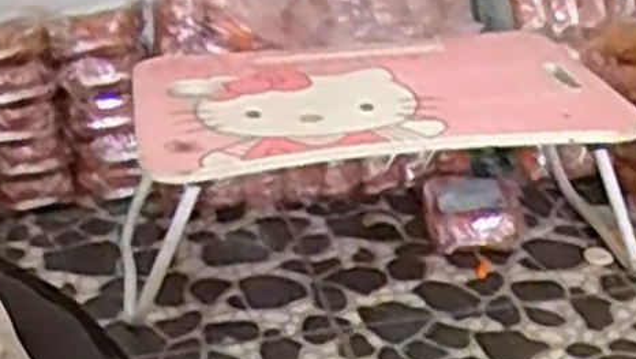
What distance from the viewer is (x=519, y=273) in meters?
1.336

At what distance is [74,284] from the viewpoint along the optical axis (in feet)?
4.371

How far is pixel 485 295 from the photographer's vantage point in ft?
4.229

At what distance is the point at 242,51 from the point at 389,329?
0.417 metres

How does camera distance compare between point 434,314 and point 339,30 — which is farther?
point 339,30

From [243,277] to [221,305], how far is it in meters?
0.054

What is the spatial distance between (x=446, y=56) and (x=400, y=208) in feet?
0.769

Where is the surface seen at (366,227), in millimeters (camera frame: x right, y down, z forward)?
(67, 66, 1449)

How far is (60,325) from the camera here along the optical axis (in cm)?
95.3

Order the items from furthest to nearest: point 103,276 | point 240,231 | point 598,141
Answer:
point 240,231 > point 103,276 > point 598,141

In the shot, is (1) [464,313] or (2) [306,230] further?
(2) [306,230]

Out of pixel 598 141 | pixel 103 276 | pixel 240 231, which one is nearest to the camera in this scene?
pixel 598 141

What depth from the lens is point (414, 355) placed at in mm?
1201

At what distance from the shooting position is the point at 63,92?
1.431 m

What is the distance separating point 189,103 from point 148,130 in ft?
0.295

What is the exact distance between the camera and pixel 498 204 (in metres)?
1.391

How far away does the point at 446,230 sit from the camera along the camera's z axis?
1372 mm

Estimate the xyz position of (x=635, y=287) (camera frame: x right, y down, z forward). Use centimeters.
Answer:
(39.9, 13.5, 130.5)

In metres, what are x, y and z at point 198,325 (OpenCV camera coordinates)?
(-0.144, 0.176, 1.274)

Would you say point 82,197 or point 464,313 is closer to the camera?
point 464,313

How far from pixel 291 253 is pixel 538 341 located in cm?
37.0

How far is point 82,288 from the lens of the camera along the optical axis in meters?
1.324

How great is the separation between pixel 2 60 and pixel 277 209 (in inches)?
16.40
